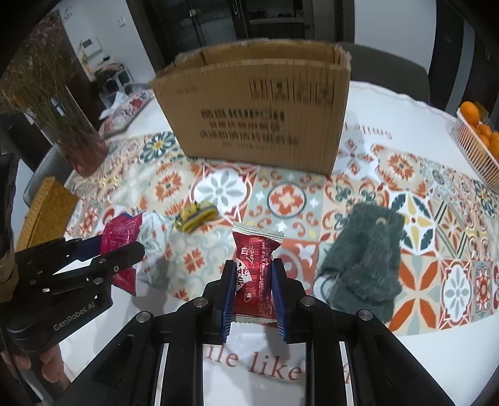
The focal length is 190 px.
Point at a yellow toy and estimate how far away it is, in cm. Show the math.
Position in the image: (196, 215)
Opposite edges: (174, 226), (215, 205)
Size in pixels = sqrt((215 - 174)^2 + (226 - 205)^2) = 46 px
Real size ≈ 5.7 cm
Depth = focal length * real size / size in pixels = 190 * 5.7 / 46 = 23.5 cm
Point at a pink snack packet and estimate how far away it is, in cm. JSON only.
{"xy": [120, 237], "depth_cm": 13.8}
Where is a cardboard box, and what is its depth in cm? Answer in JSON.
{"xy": [259, 109], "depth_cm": 18.2}
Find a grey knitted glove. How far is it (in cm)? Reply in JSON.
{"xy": [362, 259], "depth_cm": 14.0}
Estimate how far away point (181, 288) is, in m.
0.203
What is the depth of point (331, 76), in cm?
12.4
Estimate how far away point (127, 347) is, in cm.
4.6
